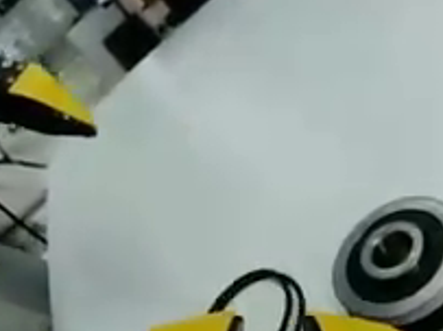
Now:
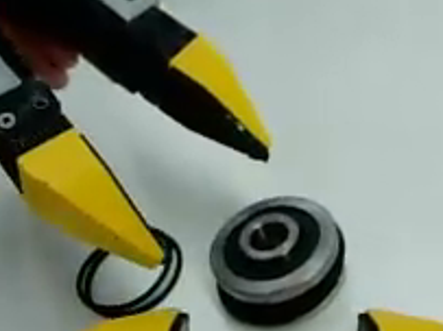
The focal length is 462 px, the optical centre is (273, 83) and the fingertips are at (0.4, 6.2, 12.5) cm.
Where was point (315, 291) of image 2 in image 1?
out of view
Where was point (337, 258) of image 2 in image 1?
out of view
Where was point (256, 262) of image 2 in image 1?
[385, 282]
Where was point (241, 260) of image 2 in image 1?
[368, 283]
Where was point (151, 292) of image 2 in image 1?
out of view
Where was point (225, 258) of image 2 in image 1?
[351, 284]
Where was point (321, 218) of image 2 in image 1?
out of view
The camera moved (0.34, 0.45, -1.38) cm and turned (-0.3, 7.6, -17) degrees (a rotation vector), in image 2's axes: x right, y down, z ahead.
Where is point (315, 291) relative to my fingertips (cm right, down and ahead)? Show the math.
In image 1: out of view, so can't triangulate
Depth by eye ~ 12.7 cm
Right of the camera ~ 1.2 cm
Down from the camera ~ 6.2 cm
Offset = (right, down, depth) - fingertips = (1.2, 6.2, 12.7) - (0.4, 6.2, 12.5) = (0.8, 0.0, 0.2) cm
Would closing now pinch that exact spot? yes
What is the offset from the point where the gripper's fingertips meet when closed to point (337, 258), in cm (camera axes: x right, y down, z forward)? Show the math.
In image 1: out of view, so can't triangulate
Depth by eye ~ 13.4 cm
Right of the camera ~ 1.9 cm
Down from the camera ~ 5.4 cm
Offset = (right, down, depth) - fingertips = (1.9, 5.4, 13.4) - (0.4, 6.2, 12.5) = (1.5, -0.8, 0.9) cm
Would closing now pinch that exact spot? maybe
